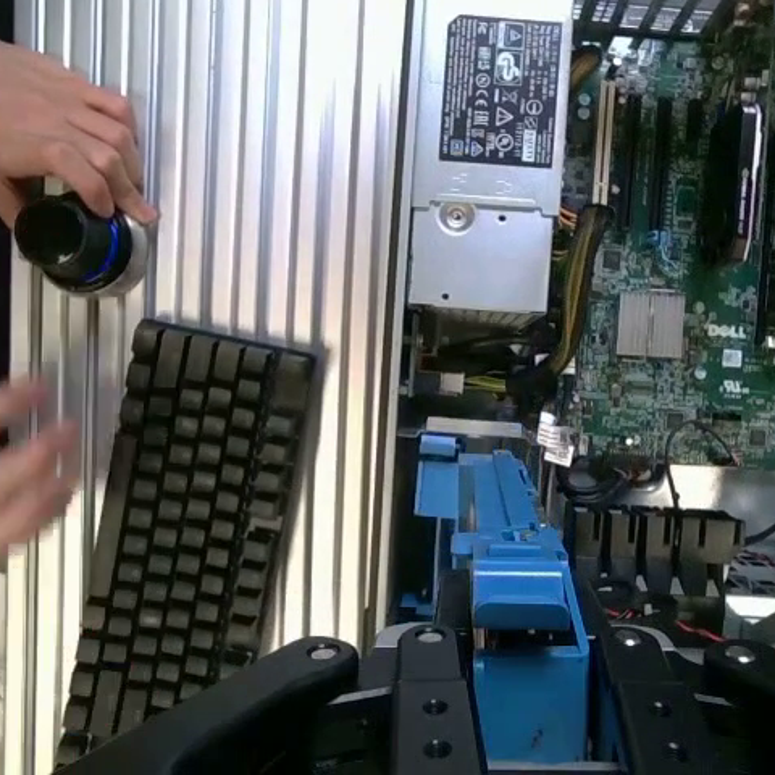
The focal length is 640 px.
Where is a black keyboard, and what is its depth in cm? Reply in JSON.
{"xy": [213, 404], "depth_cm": 42.2}
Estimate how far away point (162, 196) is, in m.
0.450
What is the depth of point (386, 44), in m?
0.447
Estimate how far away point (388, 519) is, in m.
0.284
